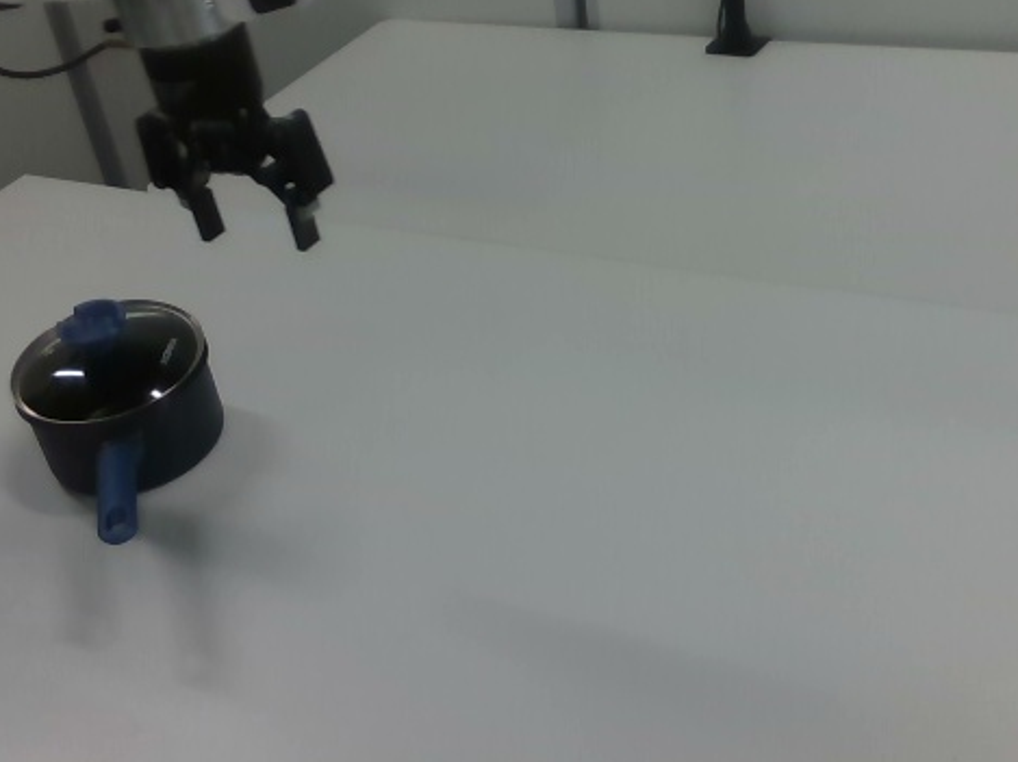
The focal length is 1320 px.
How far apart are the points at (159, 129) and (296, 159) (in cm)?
12.8
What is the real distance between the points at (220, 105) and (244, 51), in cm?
4.2
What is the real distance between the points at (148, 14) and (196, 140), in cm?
10.7
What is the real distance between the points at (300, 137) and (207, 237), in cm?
14.0
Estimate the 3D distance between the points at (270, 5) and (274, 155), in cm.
11.5
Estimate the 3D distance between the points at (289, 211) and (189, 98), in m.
0.106
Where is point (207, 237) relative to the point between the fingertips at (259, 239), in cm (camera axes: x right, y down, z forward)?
-4.2, -0.2, 1.2
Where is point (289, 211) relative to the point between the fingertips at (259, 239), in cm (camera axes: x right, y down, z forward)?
3.2, -1.7, -4.7
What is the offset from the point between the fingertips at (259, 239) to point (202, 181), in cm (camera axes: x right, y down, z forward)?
-4.4, -4.5, 0.4
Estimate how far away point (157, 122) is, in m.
0.970
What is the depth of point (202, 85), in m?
0.895
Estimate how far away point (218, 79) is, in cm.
89.7
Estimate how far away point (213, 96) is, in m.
0.900
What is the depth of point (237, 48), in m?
0.903
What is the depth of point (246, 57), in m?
0.913
